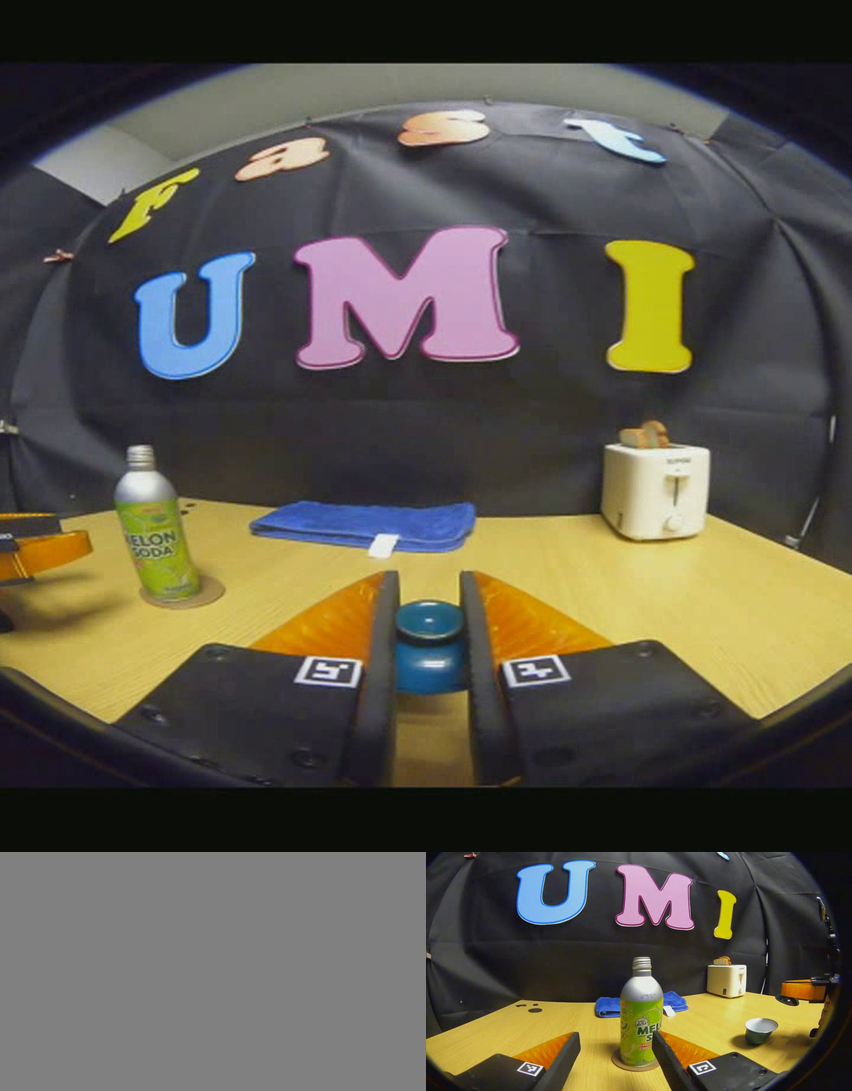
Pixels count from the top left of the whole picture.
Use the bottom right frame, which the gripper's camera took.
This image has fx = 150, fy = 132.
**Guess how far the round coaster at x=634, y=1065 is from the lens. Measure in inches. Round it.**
approximately 7in

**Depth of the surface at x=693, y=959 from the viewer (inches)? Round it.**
approximately 24in

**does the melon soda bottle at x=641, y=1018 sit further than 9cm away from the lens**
yes

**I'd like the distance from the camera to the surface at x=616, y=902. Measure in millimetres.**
approximately 454mm

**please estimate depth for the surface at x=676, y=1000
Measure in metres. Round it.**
approximately 0.51m

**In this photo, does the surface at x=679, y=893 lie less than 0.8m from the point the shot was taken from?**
yes

